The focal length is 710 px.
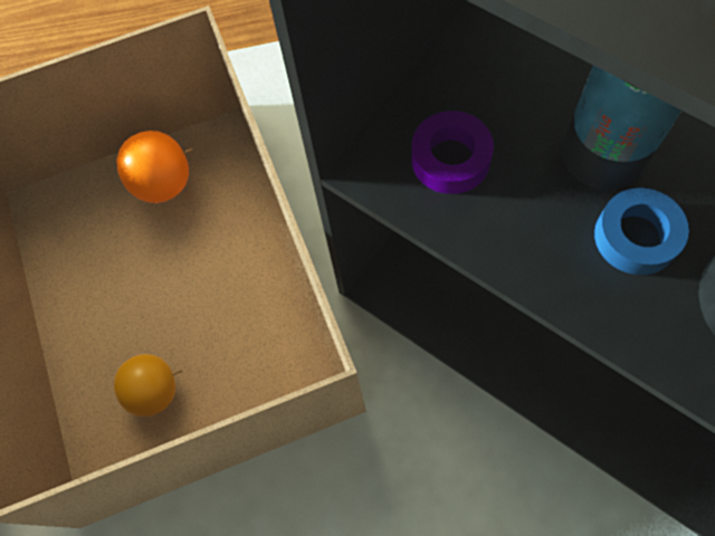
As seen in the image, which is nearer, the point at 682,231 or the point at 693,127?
the point at 682,231

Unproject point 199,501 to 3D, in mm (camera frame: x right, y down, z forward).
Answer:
(-154, 228, 692)

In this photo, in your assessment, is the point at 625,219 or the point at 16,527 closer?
the point at 625,219

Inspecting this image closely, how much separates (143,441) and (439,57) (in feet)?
1.53

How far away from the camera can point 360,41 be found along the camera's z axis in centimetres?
45.0

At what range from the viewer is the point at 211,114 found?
2.775ft

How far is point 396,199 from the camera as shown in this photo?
51.0 cm

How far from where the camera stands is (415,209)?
506 mm

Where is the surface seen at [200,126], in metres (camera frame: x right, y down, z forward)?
(-0.188, -0.169, 0.849)

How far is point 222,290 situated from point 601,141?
449 mm

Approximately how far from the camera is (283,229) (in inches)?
31.20

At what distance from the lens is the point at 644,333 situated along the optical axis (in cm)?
46.4

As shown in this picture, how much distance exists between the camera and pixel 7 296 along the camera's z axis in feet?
2.36

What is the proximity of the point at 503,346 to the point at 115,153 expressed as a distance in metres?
0.50

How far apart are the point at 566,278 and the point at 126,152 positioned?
479 mm

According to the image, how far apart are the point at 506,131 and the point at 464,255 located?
0.346 ft

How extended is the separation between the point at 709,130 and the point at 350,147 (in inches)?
10.34

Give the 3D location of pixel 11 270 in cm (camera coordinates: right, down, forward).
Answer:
(-36.9, 0.3, 75.6)

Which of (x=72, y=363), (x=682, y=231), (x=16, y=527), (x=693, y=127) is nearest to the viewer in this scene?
(x=682, y=231)

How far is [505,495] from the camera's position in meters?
0.68

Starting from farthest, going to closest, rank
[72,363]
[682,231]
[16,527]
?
[72,363]
[16,527]
[682,231]

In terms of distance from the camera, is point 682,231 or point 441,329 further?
point 441,329

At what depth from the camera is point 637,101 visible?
407 mm
